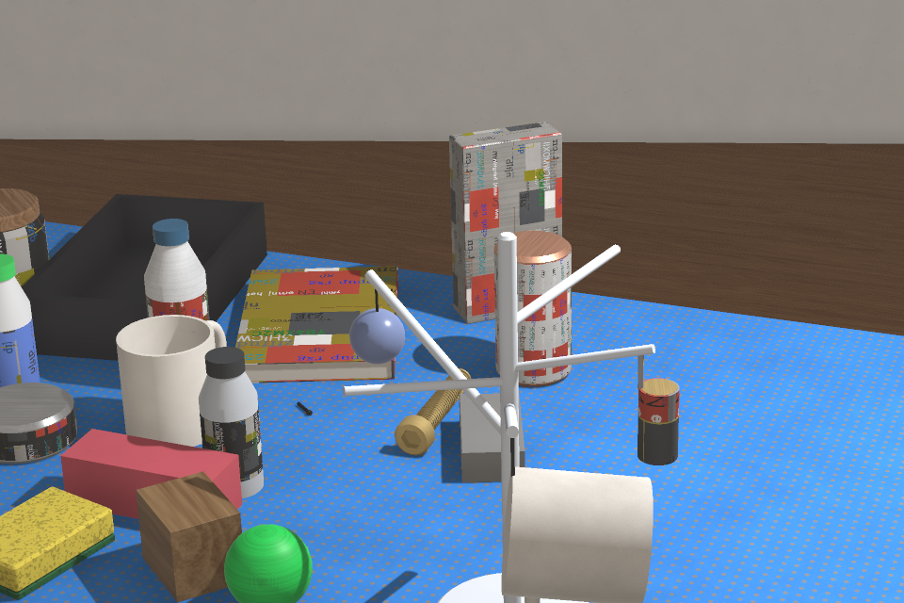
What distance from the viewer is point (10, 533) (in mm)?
1421

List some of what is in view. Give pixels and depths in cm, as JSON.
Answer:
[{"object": "bolt", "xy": [427, 420], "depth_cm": 156.6}, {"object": "ball", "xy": [377, 335], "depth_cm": 136.5}]

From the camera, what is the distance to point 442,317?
1813mm

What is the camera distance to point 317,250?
3952mm

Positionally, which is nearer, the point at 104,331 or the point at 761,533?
the point at 761,533

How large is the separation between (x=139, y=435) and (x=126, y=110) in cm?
306.9

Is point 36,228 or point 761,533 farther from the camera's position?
point 36,228

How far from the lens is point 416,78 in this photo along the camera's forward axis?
14.674 feet

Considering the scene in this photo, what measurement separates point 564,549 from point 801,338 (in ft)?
2.11

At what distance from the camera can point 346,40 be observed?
4.45 metres

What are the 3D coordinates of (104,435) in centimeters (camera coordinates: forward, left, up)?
(152.3, 27.3, -10.5)

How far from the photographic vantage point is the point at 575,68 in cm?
443.0

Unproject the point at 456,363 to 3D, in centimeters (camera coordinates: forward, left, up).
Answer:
(172.4, -0.4, -5.5)

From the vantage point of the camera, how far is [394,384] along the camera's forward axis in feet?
4.05

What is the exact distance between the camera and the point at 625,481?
119.6cm

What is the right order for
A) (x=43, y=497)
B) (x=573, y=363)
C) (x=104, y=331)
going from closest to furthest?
(x=573, y=363) < (x=43, y=497) < (x=104, y=331)

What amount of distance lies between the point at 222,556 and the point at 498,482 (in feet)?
0.81

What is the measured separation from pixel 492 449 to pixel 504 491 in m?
0.23
